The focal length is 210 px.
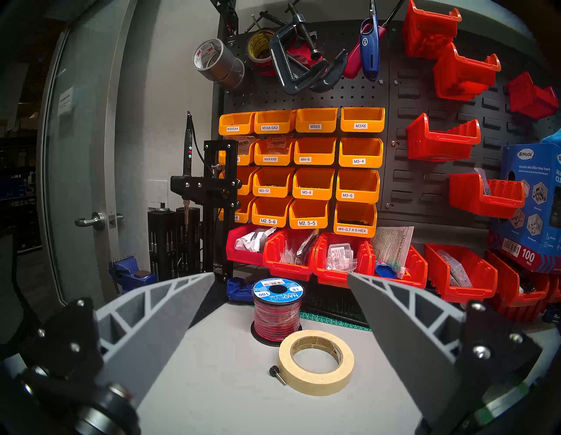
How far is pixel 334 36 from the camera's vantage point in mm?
473

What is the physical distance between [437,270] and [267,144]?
1.568 ft

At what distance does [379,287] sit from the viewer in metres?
0.087

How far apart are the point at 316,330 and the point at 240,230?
0.922 feet

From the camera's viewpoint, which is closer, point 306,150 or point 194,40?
point 306,150

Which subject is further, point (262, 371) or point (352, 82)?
point (352, 82)

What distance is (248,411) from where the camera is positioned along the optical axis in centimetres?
21.6

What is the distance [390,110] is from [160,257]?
641 mm

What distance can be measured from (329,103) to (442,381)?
22.96 inches

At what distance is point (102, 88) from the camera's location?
799 mm

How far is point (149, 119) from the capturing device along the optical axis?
775mm

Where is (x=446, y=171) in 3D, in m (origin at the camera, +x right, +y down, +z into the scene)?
(0.392, -0.111, 0.456)

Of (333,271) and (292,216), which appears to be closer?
(333,271)

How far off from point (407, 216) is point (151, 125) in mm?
936

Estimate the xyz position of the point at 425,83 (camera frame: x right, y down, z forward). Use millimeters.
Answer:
(344, -321, 436)

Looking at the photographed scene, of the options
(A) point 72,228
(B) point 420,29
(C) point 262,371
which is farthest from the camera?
(A) point 72,228

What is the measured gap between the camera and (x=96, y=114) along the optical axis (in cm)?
83.8

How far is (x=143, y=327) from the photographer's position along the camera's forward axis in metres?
0.063

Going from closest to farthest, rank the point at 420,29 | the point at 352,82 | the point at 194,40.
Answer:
the point at 420,29 < the point at 352,82 < the point at 194,40

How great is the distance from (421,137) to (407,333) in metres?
0.442

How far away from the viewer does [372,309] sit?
0.299 feet

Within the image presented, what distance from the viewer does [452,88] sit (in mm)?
392

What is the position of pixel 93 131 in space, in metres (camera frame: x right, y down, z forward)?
(-0.892, -0.418, 0.857)
